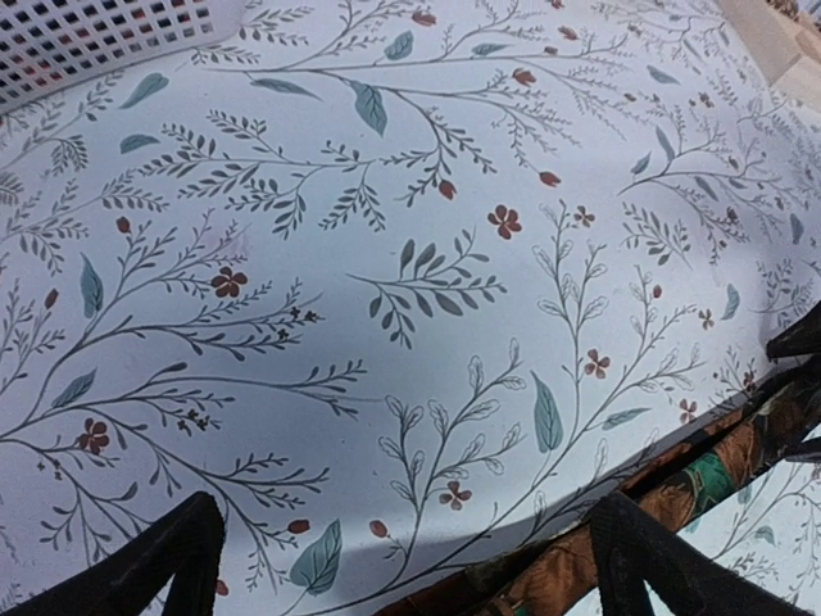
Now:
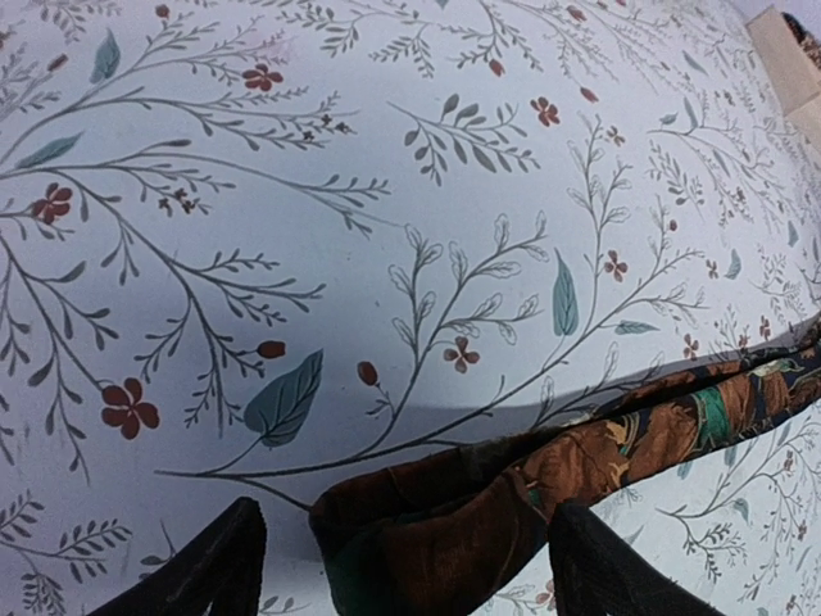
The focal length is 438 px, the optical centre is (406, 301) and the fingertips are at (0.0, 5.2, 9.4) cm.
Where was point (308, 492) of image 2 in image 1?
out of view
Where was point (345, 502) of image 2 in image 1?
out of view
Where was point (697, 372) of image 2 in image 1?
[693, 439]
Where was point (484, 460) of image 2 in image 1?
[486, 576]
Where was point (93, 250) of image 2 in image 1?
[139, 472]
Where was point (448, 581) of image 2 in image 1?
out of view
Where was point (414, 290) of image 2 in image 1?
[404, 453]
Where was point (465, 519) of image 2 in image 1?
out of view
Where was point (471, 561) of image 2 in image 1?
out of view
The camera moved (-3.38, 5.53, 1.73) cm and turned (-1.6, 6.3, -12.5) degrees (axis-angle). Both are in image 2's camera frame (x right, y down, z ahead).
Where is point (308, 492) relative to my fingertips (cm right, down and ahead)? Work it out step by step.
Same point in image 1: out of view, so can't triangulate
Depth by eye ≈ 12.2 cm
Right of the camera ≈ -3.0 cm
Down from the camera ≈ 5.8 cm
From the fingertips = (right, down, depth) - fingertips = (-3.0, 5.8, 12.2) - (0.0, 5.2, 9.4) = (-3.0, 0.6, 2.8) cm
Between the fingers? no
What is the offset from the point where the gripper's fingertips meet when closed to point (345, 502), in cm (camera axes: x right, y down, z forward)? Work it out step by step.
Same point in image 1: out of view, so can't triangulate
Depth by eye ≈ 11.5 cm
Right of the camera ≈ -1.7 cm
Down from the camera ≈ 5.7 cm
From the fingertips = (right, down, depth) - fingertips = (-1.7, 5.7, 11.5) - (0.0, 5.2, 9.4) = (-1.7, 0.5, 2.1) cm
Between the fingers? no
